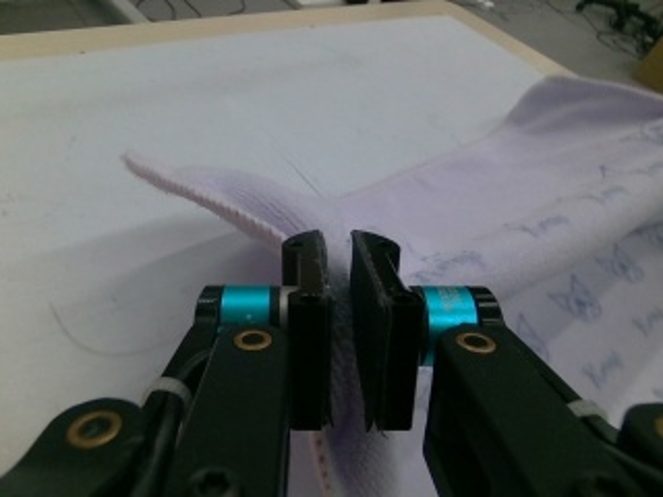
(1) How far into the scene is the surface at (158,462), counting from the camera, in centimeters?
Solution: 5.5 cm
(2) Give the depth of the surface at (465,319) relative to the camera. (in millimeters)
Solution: 87 mm
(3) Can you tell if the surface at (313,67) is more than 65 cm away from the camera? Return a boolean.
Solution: False
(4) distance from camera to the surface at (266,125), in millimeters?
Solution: 290 mm
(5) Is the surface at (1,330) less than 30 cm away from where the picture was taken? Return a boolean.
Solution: True
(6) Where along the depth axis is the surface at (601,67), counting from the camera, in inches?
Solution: 96.0 in
